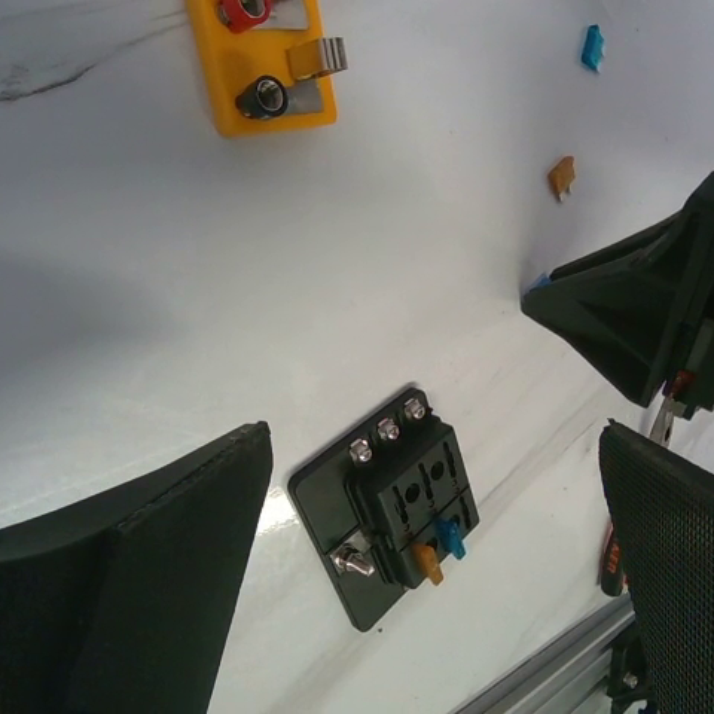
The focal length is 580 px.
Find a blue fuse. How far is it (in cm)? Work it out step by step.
Location: (594, 48)
Edges: (589, 67), (599, 29)
Size in pixels = √((599 − 589)² + (67 − 29)²) = 39 px
Physical size ≈ 1.9 cm
Depth = focal length × physical size ÷ size in pixels = 580 × 1.9 ÷ 39 = 28.3 cm
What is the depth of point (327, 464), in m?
0.217
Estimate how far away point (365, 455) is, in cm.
22.4
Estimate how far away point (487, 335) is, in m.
0.277
